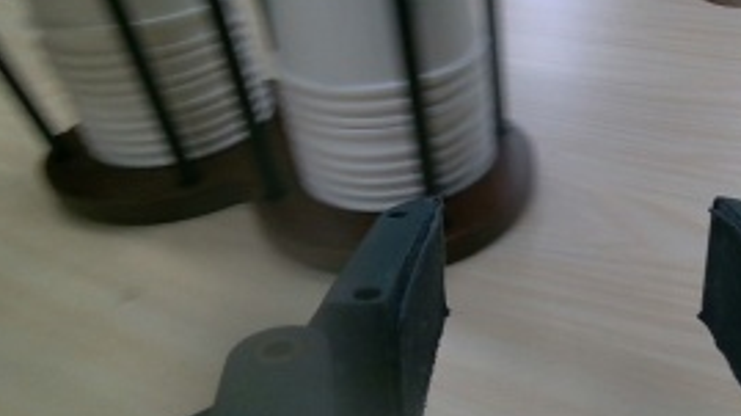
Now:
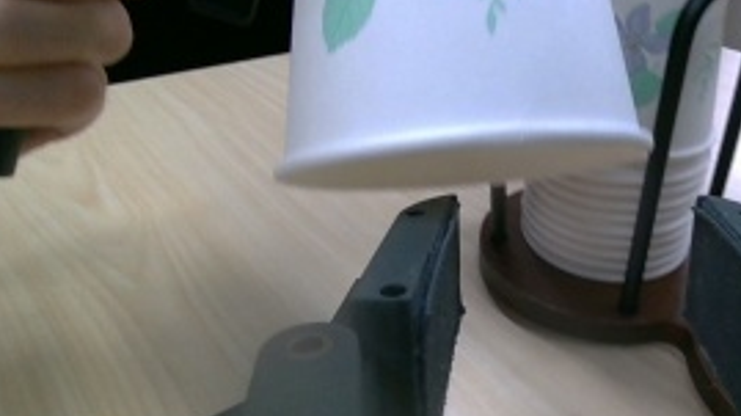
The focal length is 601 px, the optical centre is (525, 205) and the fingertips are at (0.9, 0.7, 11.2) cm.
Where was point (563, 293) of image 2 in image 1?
[129, 188]
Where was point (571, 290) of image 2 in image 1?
[135, 183]
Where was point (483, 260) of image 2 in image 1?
[43, 182]
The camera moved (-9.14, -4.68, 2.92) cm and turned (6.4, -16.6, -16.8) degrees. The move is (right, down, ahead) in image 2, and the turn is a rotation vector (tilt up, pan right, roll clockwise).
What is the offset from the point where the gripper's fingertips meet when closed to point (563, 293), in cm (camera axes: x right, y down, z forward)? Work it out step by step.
In image 1: (129, 188)
Lens distortion: small
Without the rotation = (129, 188) rotated by (-6.4, 16.6, 16.8) degrees = (352, 177)
Disparity in x = 352 - 563 = -211 px
Pixels from centre = 352 - 525 = -173 px
Depth = (focal length * move right - pixels from centre * move ahead) / disparity = (601 * (-9.14) - (-173) * 2.92) / (-211) = (-5493.14 - (-505.16)) / (-211) = -4987.98 / (-211) = 23.6 cm
Right of the camera = (x - centre x) * depth / focal length = (563 - 525) * 23.6 / 601 = 1.5 cm
Down from the camera = (y - centre y) * depth / focal length = (293 - 205) * 23.6 / 601 = 3.5 cm
From the fingertips = (right, down, depth) - fingertips = (1.5, 3.5, 23.6) - (0.9, 0.7, 11.2) = (0.6, 2.8, 12.4) cm
Would the fingertips close on that exact spot? no
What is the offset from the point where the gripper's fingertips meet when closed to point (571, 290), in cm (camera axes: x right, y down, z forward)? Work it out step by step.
In image 1: (135, 183)
Lens distortion: small
Without the rotation = (135, 183) rotated by (-6.4, 16.6, 16.8) degrees = (358, 174)
Disparity in x = 358 - 571 = -213 px
Pixels from centre = 358 - 525 = -167 px
Depth = (focal length * move right - pixels from centre * move ahead) / disparity = (601 * (-9.14) - (-167) * 2.92) / (-213) = (-5493.14 - (-487.64)) / (-213) = -5005.5 / (-213) = 23.5 cm
Right of the camera = (x - centre x) * depth / focal length = (571 - 525) * 23.5 / 601 = 1.8 cm
Down from the camera = (y - centre y) * depth / focal length = (290 - 205) * 23.5 / 601 = 3.3 cm
From the fingertips = (right, down, depth) - fingertips = (1.8, 3.3, 23.5) - (0.9, 0.7, 11.2) = (0.9, 2.6, 12.3) cm
Would the fingertips close on that exact spot? no
